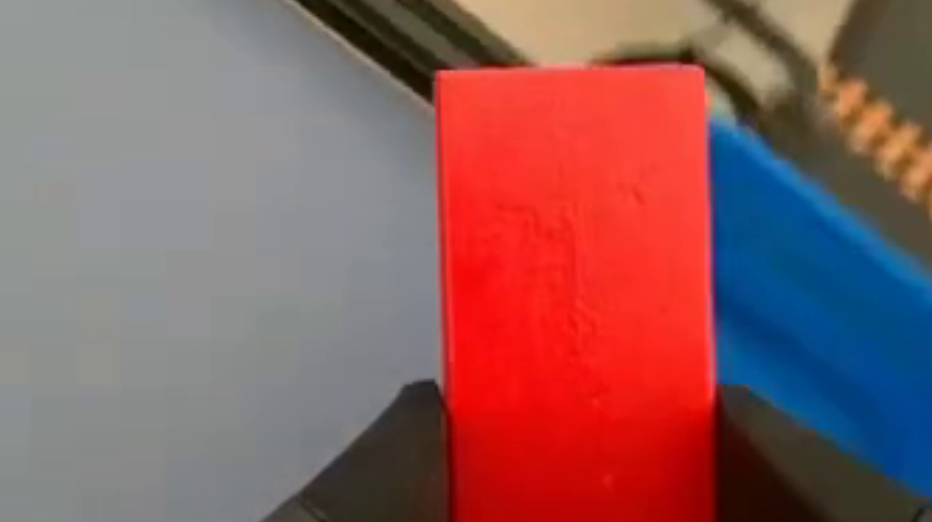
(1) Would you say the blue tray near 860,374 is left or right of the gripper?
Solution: right
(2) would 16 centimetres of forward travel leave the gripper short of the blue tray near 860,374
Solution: no
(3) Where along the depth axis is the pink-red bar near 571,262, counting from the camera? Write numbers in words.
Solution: ten centimetres
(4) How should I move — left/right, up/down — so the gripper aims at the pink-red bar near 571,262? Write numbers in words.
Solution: left zero centimetres, up two centimetres
